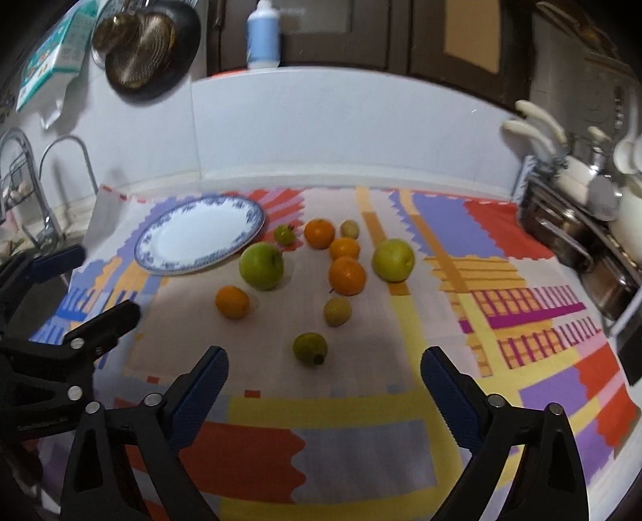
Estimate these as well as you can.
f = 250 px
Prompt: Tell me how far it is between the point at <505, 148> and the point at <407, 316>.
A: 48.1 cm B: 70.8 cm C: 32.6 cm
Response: A

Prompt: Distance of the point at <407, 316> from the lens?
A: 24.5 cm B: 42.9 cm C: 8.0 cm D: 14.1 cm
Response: A

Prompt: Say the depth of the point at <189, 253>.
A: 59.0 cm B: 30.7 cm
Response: B

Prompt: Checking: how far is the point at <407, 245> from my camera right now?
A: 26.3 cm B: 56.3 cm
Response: A

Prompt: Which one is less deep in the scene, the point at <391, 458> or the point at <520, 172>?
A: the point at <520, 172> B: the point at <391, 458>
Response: B

